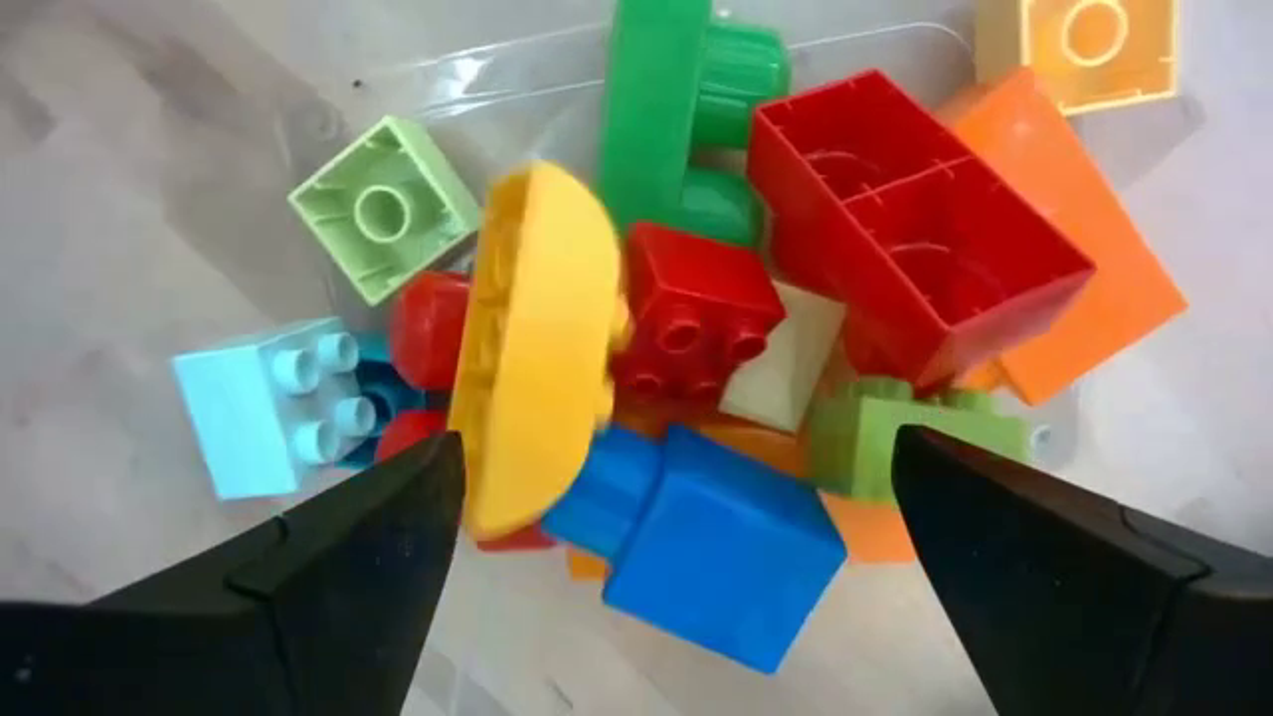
Which border of the frame, right or left, lies furthest from the lime green block at (x=386, y=207)?
Answer: right
If a robot asked for the item further left, in the camera's view, chose wrongly, which did it take, the lime green block at (x=386, y=207) or the blue square block at (x=730, y=557)?
Answer: the blue square block
